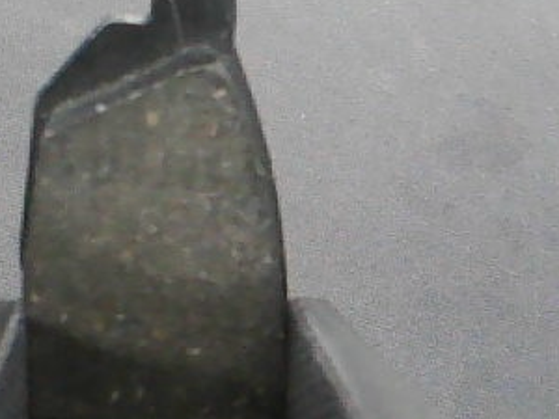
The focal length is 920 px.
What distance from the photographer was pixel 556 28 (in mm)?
579

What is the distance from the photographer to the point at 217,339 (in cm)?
11.9

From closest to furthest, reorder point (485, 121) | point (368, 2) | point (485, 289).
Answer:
1. point (485, 289)
2. point (485, 121)
3. point (368, 2)

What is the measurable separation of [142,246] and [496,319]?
32.3 cm

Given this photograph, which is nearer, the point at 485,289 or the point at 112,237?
the point at 112,237

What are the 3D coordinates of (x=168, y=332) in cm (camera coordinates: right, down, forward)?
(-1.4, 1.6, 11.7)

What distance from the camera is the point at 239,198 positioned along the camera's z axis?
0.384 feet

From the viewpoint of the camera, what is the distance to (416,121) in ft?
1.626

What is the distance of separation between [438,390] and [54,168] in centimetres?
29.9

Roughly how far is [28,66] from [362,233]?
0.192 metres

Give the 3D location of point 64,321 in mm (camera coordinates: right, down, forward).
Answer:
(-27, 14, 114)

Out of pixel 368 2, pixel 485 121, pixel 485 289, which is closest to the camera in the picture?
pixel 485 289

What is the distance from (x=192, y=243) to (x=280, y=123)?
364 mm

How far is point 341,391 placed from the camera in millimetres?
100

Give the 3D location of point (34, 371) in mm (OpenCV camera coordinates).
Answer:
(-31, 20, 115)

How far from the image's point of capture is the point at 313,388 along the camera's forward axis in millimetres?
109

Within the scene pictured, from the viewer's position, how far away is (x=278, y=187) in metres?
0.445

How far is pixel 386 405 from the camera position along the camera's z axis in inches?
3.85

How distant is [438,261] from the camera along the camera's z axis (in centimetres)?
43.3

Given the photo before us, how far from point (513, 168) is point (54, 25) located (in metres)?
0.252

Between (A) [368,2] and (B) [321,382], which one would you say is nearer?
(B) [321,382]
